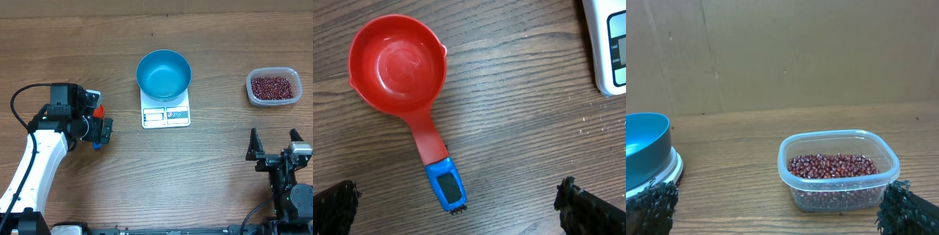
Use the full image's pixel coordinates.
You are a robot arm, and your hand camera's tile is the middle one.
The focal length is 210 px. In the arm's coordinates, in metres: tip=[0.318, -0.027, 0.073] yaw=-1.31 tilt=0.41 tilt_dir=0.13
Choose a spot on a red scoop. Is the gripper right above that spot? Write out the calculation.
Red scoop: pixel (398, 65)
Going straight down, the gripper lands at: (453, 154)
Error right in the picture ≈ -0.044 m
Error up in the picture ≈ 0.070 m
Picture right, in the arm's axes = (cos(yaw), sin(yaw)) = (cos(-1.31), sin(-1.31)) = (0.258, -0.966)
Picture up, in the arm's axes = (-sin(yaw), cos(yaw)) = (0.966, 0.258)
Move = error right * picture right + error up * picture up = -0.044 * (0.258, -0.966) + 0.070 * (0.966, 0.258) = (0.056, 0.061) m
New position = tip + move = (0.318, -0.027) + (0.056, 0.061) = (0.374, 0.034) m
Length of the move = sqrt(0.056^2 + 0.061^2) = 0.083 m
Lined up (within 0.02 m)? 0.083 >= 0.02, so no
